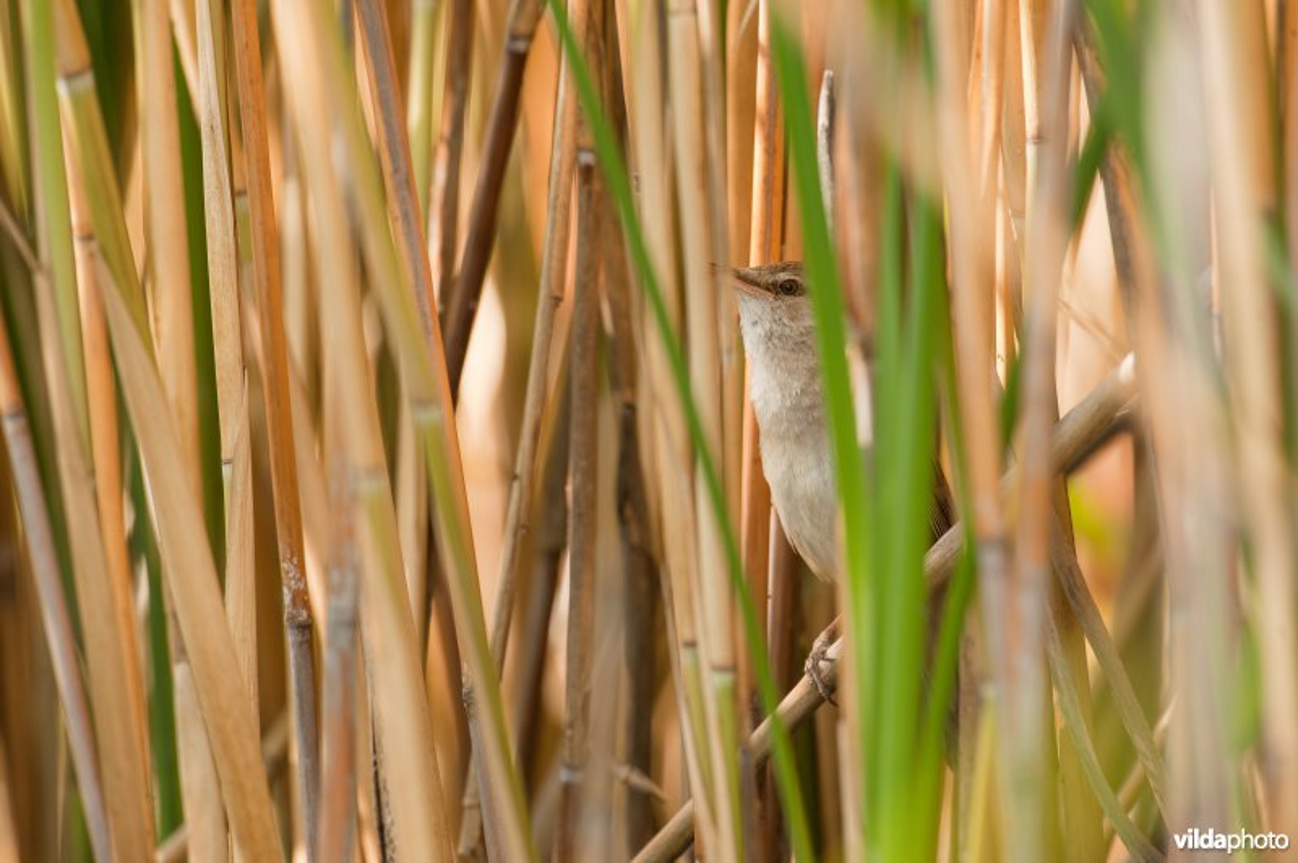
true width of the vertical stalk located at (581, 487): 0.7 cm
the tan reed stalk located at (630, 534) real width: 0.7 cm
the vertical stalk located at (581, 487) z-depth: 50.3 cm
